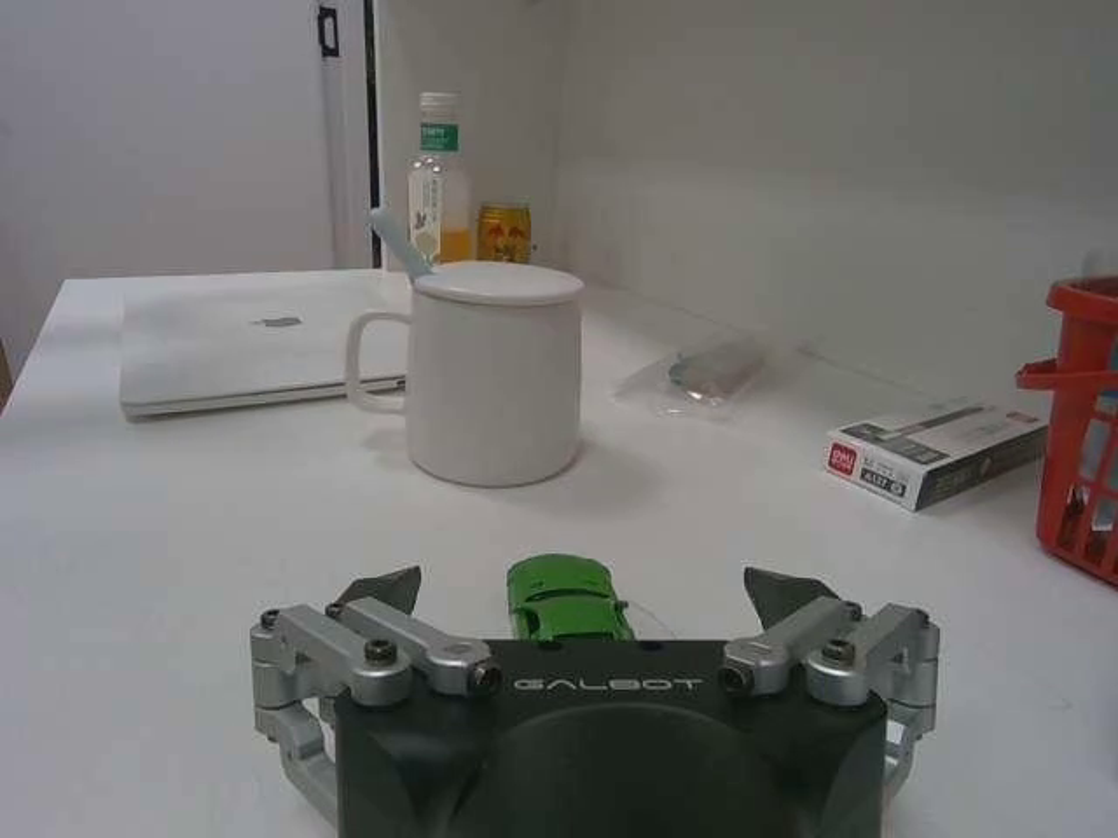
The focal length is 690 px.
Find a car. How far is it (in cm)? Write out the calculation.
Position in the image: (568, 599)
Endpoints: (507, 598), (617, 596)
Apparent size = √((617 - 507)² + (598 - 596)²) = 110 px
Real size ≈ 3.6 cm
Distance = focal length × real size / apparent size = 690 × 3.6 / 110 = 22.6 cm
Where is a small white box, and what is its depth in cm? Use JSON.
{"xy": [935, 454], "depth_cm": 34.8}
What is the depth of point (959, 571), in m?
0.288
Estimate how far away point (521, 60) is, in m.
0.851
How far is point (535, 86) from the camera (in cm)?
87.1
